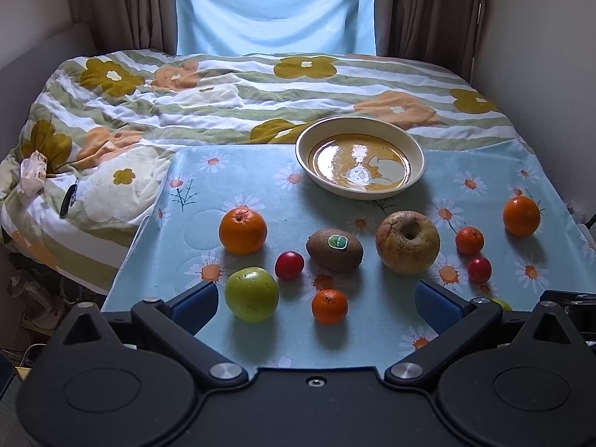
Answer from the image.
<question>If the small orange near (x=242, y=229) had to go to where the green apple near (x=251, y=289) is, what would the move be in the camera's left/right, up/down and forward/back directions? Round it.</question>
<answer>Right 0.02 m, down 0.05 m and back 0.06 m</answer>
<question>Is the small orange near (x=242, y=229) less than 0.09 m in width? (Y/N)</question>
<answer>Y</answer>
